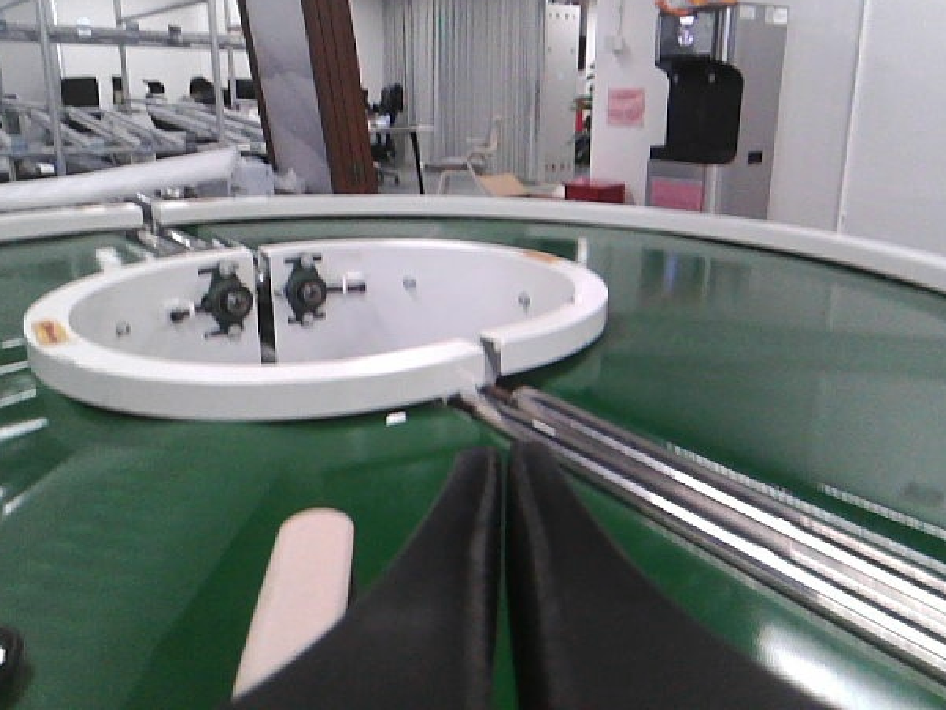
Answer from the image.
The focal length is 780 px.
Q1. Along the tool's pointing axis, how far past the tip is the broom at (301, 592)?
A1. 0.17 m

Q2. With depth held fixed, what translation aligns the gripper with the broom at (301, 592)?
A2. left: 0.08 m, then down: 0.16 m

